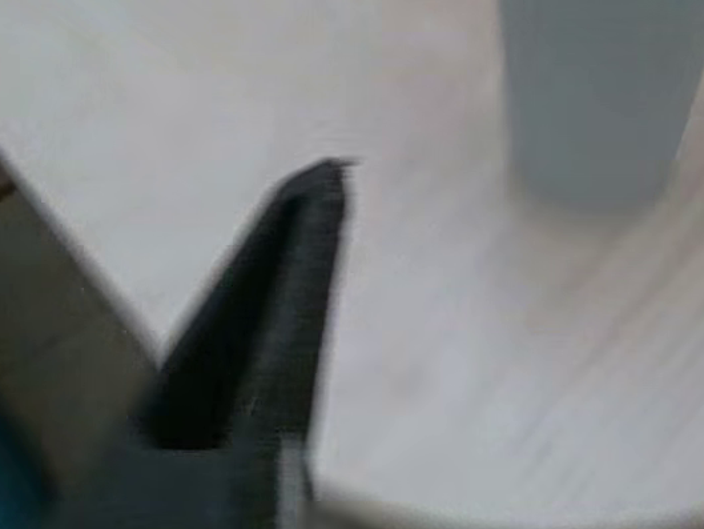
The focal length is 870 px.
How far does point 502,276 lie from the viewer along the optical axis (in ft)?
0.951

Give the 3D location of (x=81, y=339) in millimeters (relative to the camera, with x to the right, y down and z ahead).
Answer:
(-368, 102, 1264)

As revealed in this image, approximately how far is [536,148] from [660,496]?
0.407ft

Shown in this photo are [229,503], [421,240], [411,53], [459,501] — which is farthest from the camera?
[411,53]

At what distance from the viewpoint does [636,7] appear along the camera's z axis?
23.1cm

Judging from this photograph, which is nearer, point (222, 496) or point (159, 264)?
point (222, 496)

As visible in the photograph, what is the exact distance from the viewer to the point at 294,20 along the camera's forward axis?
407mm

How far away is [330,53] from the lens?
387 millimetres

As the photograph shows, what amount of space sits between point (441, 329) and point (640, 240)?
79 mm

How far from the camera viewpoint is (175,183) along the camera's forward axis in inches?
13.25

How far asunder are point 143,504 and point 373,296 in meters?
0.214

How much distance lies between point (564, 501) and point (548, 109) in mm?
122

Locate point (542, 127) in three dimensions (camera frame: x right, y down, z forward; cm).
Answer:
(6.4, -4.6, 28.5)

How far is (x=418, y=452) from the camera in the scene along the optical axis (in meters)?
0.250

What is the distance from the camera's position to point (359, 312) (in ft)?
0.937

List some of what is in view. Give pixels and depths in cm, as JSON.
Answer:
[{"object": "cup", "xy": [615, 5], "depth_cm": 23.3}]

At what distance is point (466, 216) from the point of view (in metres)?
0.310

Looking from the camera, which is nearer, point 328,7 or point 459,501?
point 459,501
